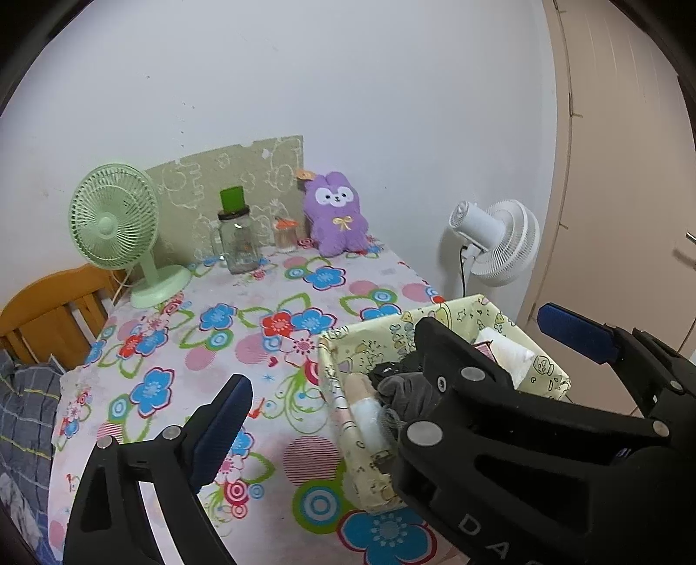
How far away does pixel [467, 122] sit from the point where this was shot in cm?
65.9 centimeters

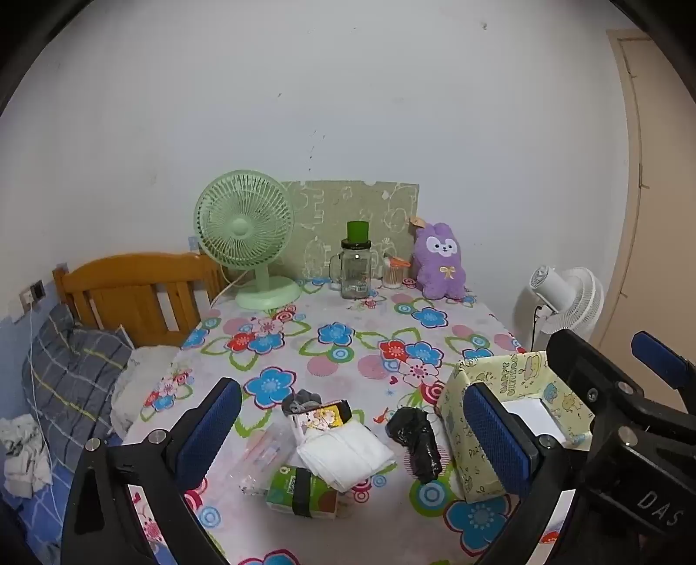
How far away does pixel [225, 389] sit from the point where this was shot in cm?
9.6 centimeters

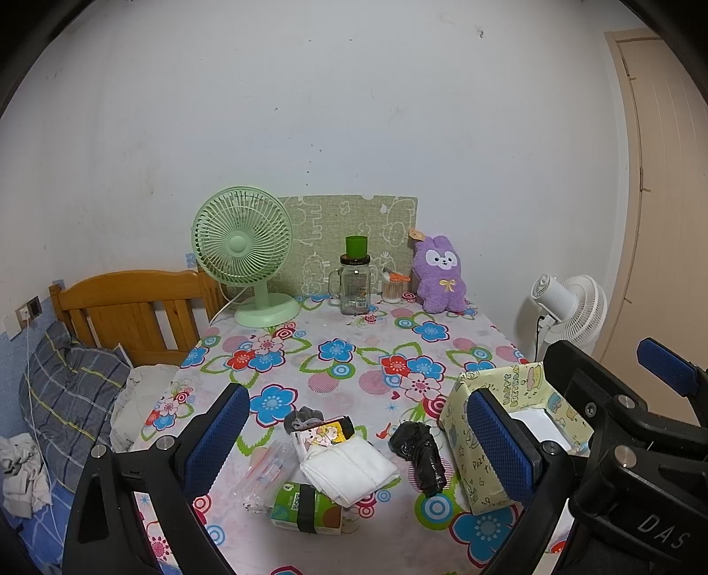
How far away does pixel [329, 530] sit from the point where this was shot in cm?
20.7 centimeters

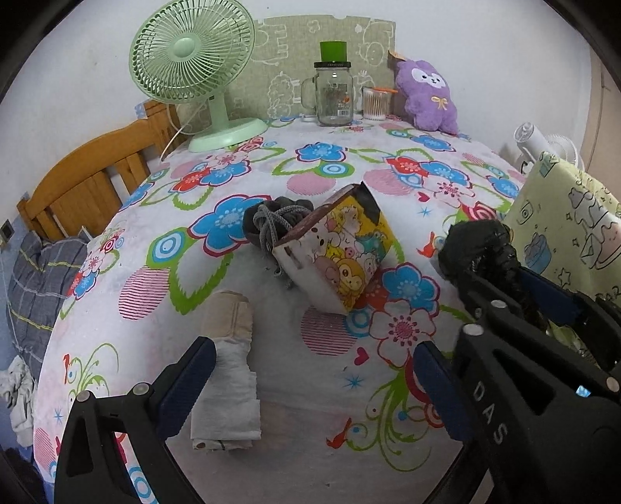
How far away does pixel [447, 374] sit from the point where this was shot in cm?
6.4 centimeters

